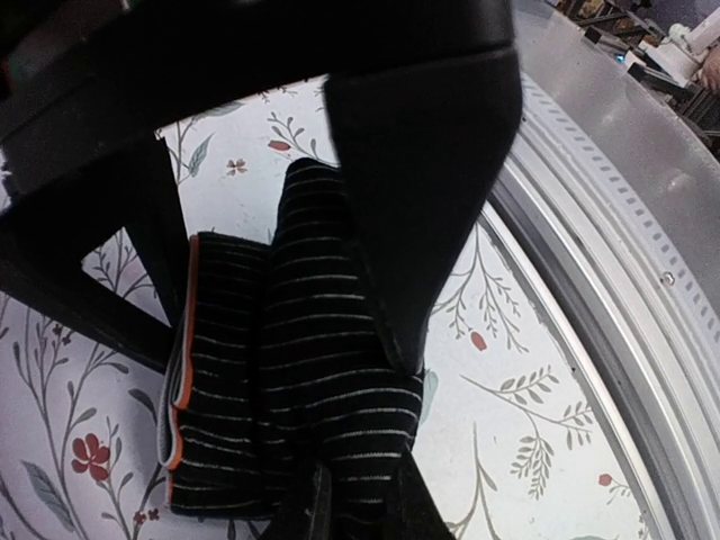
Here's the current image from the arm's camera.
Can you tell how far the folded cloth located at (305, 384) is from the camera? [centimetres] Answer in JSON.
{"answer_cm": 8.7}
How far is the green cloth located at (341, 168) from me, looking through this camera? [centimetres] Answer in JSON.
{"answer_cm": null}
